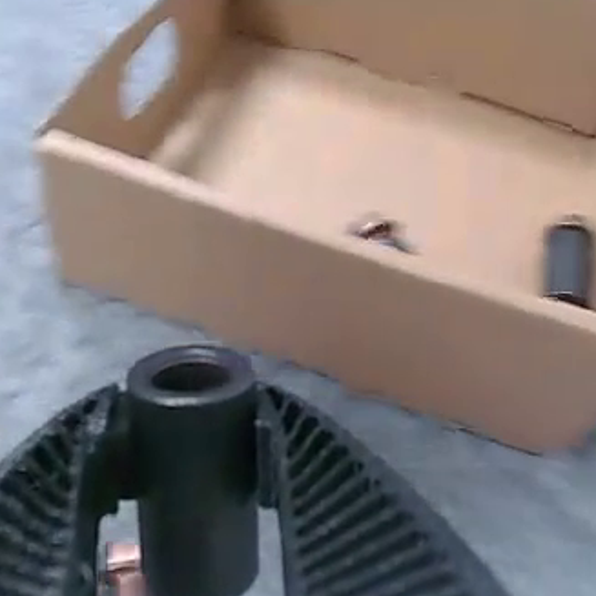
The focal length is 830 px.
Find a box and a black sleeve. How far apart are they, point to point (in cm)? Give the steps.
Box: pixel (270, 283), depth ≈ 25.3 cm
Black sleeve: pixel (194, 474), depth ≈ 12.3 cm
Offset across the image ≈ 3.1 cm
Depth offset = 25.3 - 12.3 = 13.0 cm
Total distance = √(offset across the image² + depth offset²) = √(3.1² + 13.0²) = 13.4 cm
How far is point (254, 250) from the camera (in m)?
0.245
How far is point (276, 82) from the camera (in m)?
0.361
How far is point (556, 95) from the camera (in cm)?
34.9
